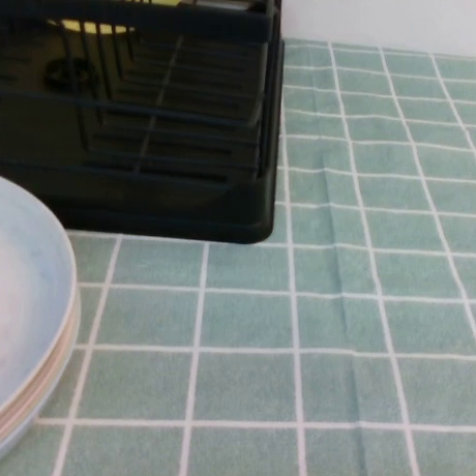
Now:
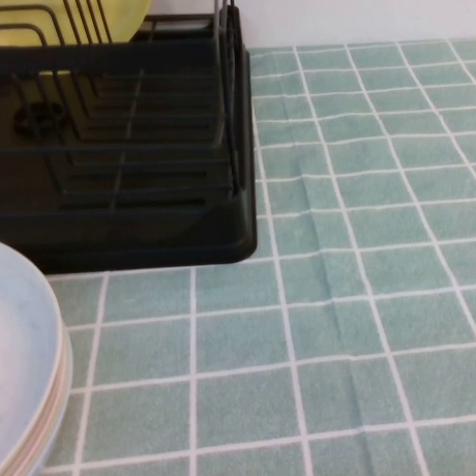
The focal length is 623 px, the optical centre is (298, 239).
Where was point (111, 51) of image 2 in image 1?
[164, 13]
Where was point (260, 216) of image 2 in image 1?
[278, 202]
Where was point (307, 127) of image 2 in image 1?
[335, 123]
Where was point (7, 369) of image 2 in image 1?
[14, 314]
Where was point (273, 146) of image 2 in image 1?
[299, 136]
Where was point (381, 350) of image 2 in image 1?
[385, 350]
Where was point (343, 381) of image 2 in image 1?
[344, 375]
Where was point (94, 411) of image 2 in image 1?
[94, 368]
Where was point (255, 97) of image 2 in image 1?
[286, 86]
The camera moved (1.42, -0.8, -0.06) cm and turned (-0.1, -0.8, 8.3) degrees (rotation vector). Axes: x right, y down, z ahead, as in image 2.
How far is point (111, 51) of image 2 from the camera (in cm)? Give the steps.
Same point in image 1: (164, 13)
Lens distortion: small
With the camera's turn undone = (164, 13) rotated by (0.1, 0.8, -8.3) degrees = (142, 34)
Disparity in x = 142 − 111 = 31 px
Pixels from centre = 142 − 298 = -156 px
Depth = (focal length × move right − pixels from centre × move ahead) / disparity = (623 × 1.42 − (-156) × (-0.06)) / 31 = (884.66 − 9.36) / 31 = 875.3 / 31 = 28.2 cm
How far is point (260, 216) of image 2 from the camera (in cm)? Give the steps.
Same point in image 1: (278, 202)
Lens distortion: small
With the camera's turn undone = (278, 202) rotated by (0.1, 0.8, -8.3) degrees = (281, 204)
Disparity in x = 281 − 260 = 21 px
Pixels from centre = 281 − 298 = -17 px
Depth = (focal length × move right − pixels from centre × move ahead) / disparity = (623 × 1.42 − (-17) × (-0.06)) / 21 = (884.66 − 1.02) / 21 = 883.64 / 21 = 42.1 cm
